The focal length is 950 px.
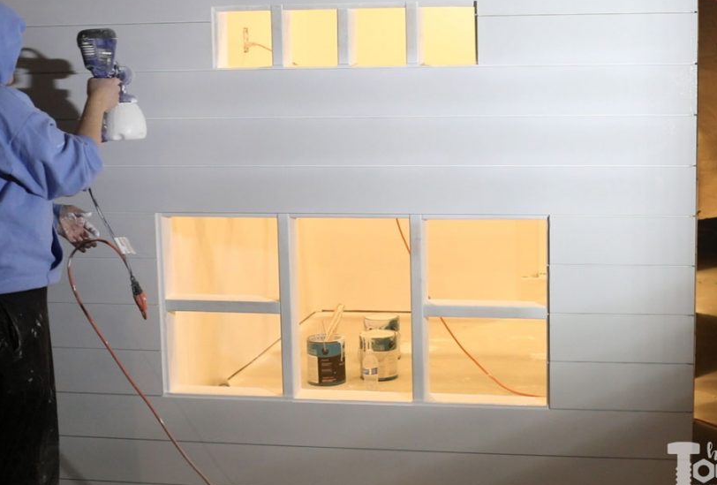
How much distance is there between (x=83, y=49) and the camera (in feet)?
7.63

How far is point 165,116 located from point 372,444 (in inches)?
41.7

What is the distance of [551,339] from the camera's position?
2.48m

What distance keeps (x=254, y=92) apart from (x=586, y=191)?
91 cm

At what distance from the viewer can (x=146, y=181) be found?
2.62 meters

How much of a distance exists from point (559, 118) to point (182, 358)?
126cm

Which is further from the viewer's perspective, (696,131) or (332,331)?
(332,331)

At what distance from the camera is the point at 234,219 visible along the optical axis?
326cm

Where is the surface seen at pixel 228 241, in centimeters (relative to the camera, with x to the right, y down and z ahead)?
(-44, 0, 317)

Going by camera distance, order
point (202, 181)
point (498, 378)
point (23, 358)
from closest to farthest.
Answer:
point (23, 358), point (202, 181), point (498, 378)

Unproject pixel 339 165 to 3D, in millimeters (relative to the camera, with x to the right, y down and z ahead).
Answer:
(-51, -204, 2518)

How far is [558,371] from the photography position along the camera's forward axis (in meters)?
2.48

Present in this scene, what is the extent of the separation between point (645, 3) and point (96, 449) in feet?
6.35

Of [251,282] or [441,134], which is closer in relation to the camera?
[441,134]

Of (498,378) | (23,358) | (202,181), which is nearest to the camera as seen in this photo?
(23,358)

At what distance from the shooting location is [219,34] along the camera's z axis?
2581 millimetres

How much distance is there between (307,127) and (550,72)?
647mm

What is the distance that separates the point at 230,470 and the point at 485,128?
118cm

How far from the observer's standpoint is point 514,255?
160 inches

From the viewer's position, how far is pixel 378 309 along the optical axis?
4.10m

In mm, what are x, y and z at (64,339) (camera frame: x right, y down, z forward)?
(-848, 280, 2726)

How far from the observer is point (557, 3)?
240 centimetres

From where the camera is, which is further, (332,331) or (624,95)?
(332,331)
